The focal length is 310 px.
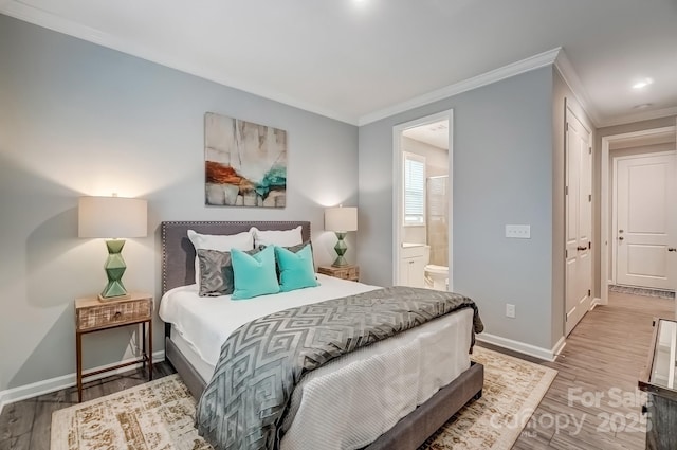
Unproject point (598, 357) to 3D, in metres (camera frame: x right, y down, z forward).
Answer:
(2.34, 1.19, 2.78)

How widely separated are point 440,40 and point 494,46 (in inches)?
19.0

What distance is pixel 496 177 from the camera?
3.05 meters

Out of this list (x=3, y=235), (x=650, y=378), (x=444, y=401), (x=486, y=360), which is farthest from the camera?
(x=486, y=360)

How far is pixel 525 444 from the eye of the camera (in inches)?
66.4

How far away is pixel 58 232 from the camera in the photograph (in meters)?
2.27

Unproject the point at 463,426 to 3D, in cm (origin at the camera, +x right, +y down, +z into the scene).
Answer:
(74, 119, 182)

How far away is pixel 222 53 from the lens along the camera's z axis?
270 centimetres

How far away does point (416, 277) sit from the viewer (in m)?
4.51

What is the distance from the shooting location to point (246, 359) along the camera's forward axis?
4.38 ft

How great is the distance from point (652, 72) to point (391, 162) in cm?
267

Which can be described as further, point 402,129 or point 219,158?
point 402,129

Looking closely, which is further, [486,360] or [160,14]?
[486,360]

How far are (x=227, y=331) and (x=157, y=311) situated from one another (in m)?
1.43

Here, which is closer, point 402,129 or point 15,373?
point 15,373

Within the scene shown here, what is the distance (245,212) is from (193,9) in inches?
70.4

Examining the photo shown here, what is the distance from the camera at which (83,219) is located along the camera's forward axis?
2.13 m

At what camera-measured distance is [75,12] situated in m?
2.18

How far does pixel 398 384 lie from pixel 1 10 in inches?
134

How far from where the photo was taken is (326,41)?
253 cm

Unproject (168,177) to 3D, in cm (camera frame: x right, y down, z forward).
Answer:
(-153, -43, 278)

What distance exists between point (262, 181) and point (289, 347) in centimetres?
240

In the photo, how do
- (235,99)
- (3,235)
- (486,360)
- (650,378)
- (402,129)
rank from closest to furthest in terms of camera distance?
(650,378), (3,235), (486,360), (235,99), (402,129)
